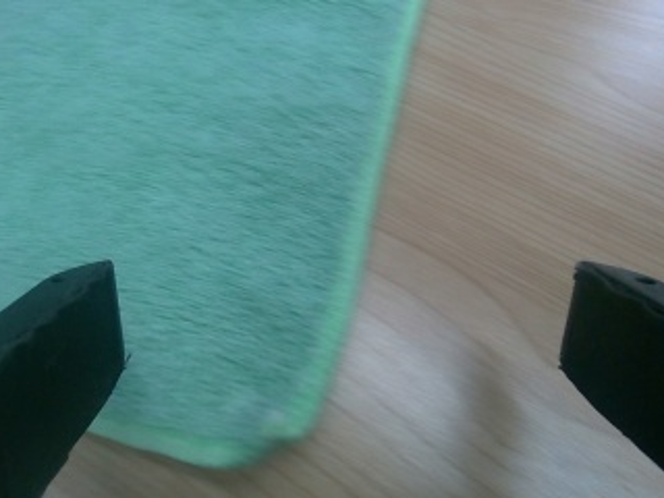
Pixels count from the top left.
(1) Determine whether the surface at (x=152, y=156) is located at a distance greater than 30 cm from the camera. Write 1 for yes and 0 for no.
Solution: 0
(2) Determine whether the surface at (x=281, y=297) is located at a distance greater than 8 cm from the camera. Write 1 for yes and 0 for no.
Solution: 1
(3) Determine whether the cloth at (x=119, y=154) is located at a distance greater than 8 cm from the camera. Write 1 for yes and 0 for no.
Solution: 1
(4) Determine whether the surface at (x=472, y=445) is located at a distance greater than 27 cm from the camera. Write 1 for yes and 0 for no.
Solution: 0
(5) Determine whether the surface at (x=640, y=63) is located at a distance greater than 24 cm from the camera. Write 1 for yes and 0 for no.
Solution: 0
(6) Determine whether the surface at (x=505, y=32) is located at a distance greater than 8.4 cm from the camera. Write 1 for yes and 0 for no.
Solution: 1
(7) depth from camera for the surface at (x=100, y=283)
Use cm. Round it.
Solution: Approximately 7 cm
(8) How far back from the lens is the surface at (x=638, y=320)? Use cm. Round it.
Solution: Approximately 7 cm
